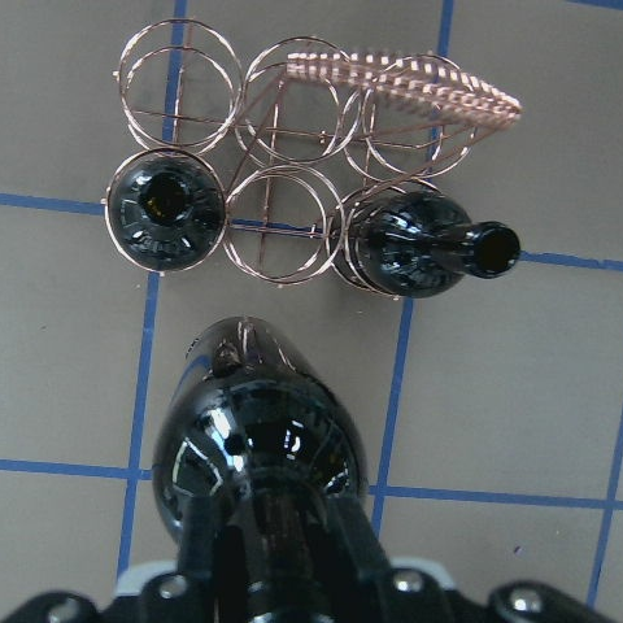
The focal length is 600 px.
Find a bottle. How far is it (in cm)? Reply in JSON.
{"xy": [413, 243], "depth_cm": 37.4}
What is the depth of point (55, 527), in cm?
55.6
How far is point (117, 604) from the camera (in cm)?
11.5
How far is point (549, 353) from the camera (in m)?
0.580
